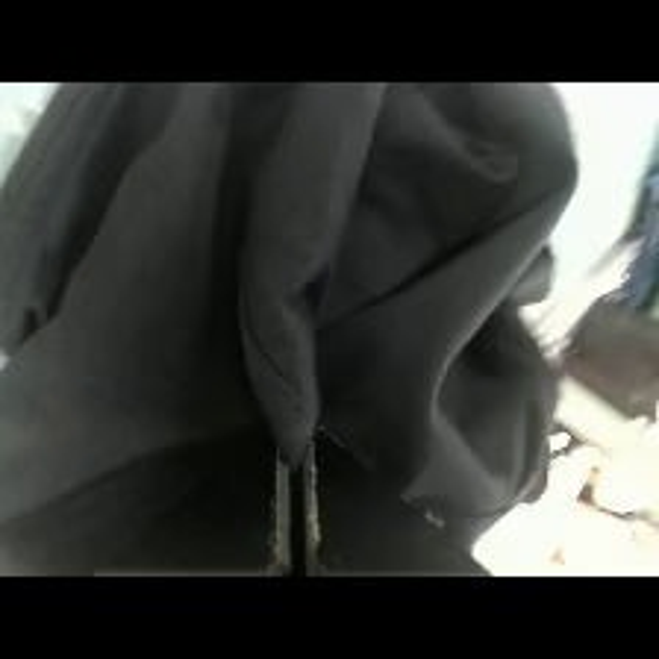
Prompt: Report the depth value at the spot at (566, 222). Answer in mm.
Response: About 497 millimetres from the camera.

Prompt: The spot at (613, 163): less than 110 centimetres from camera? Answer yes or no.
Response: yes

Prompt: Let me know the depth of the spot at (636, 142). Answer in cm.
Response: 54.7 centimetres.

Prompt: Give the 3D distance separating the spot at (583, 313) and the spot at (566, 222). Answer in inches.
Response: They're about 7.6 inches apart.

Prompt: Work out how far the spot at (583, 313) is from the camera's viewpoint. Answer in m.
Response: Roughly 0.664 metres from the viewpoint.

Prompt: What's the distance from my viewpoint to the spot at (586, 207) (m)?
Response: The camera is 0.520 metres from the spot at (586, 207).

